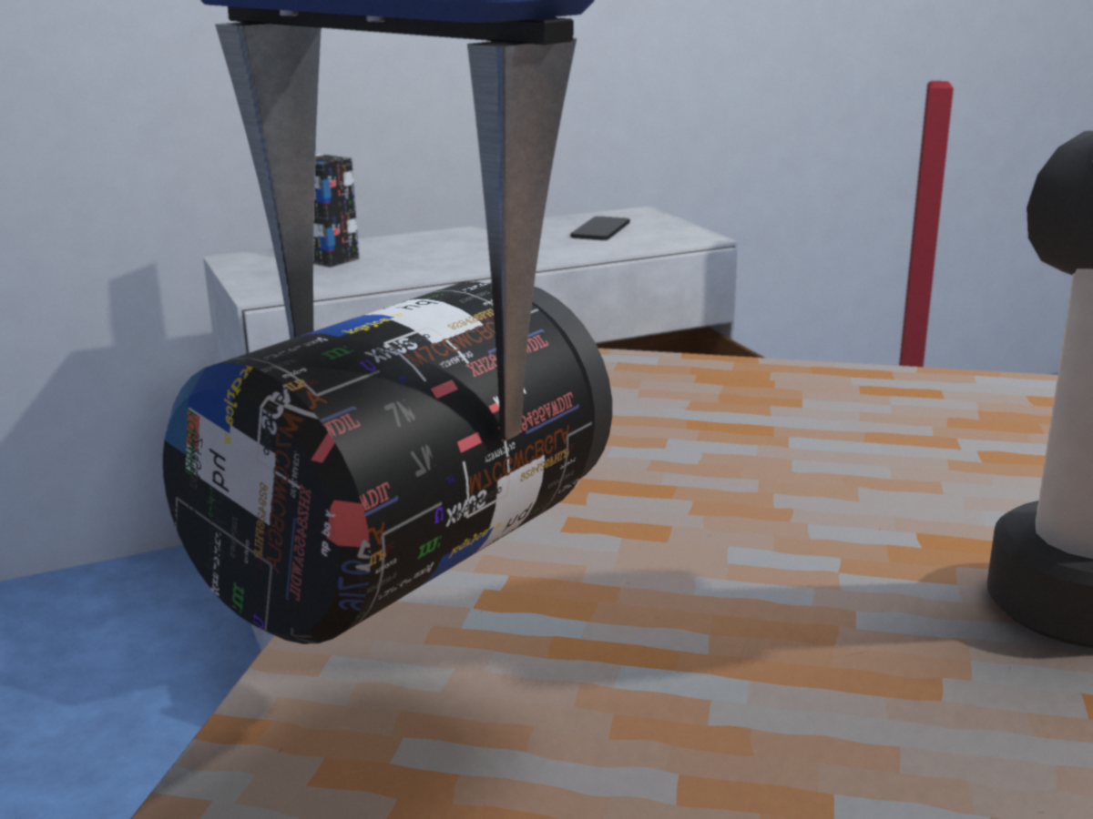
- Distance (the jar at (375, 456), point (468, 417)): 3.9 cm
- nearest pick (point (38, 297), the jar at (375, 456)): The jar at (375, 456)
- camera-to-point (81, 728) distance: 188.0 cm
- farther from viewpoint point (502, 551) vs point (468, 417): Point (502, 551)
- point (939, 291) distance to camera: 301.4 cm
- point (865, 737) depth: 45.1 cm
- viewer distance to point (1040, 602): 50.6 cm
